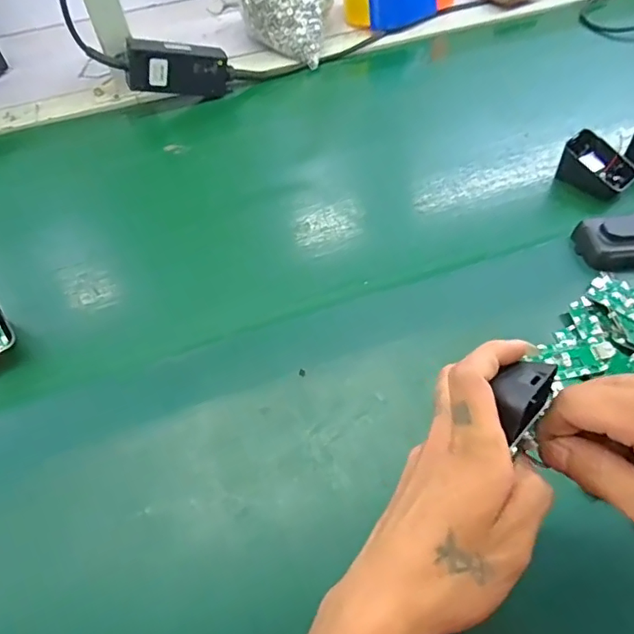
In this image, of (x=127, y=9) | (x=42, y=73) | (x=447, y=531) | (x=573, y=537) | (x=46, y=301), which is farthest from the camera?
(x=127, y=9)

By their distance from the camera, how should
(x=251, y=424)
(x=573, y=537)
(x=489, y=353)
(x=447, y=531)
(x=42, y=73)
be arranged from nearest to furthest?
(x=447, y=531)
(x=489, y=353)
(x=573, y=537)
(x=251, y=424)
(x=42, y=73)

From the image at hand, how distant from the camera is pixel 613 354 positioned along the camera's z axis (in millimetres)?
382

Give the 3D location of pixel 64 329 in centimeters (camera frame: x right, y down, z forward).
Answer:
(-30.8, 1.5, 62.9)

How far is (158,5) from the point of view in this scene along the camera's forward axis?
2.636 ft

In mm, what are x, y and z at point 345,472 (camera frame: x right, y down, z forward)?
(19, 106, 353)

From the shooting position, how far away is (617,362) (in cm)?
37.7

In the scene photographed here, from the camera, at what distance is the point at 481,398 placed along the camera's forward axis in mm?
243

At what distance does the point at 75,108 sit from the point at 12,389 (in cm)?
39.6

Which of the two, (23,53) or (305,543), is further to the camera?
(23,53)

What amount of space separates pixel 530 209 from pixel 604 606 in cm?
36.6

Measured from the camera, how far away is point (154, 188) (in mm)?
694

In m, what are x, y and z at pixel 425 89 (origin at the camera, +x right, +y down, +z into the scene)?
(0.165, -0.345, 0.785)

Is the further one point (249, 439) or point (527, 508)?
point (249, 439)

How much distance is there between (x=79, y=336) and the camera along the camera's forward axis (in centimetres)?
64.0

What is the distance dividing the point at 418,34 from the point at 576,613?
72.0 cm

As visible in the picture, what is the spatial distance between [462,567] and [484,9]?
79.5 cm

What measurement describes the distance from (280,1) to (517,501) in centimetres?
65.8

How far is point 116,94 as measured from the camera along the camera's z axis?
0.659 m

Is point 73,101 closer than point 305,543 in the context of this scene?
No

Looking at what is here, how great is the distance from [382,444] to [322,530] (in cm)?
7.1

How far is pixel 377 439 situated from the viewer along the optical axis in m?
0.366

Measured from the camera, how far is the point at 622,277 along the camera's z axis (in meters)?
0.449
